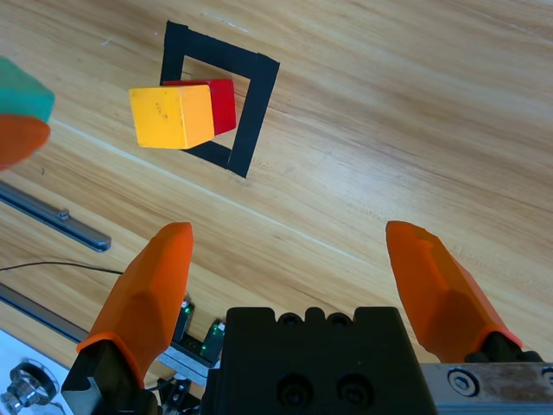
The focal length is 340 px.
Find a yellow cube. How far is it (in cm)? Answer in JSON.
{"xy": [174, 116], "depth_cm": 21.8}
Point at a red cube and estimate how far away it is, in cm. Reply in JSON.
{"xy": [221, 88], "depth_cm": 26.0}
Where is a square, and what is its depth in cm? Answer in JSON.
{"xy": [183, 42], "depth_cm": 27.8}
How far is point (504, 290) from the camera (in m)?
0.274
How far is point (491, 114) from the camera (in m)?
0.229
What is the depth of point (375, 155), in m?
0.265
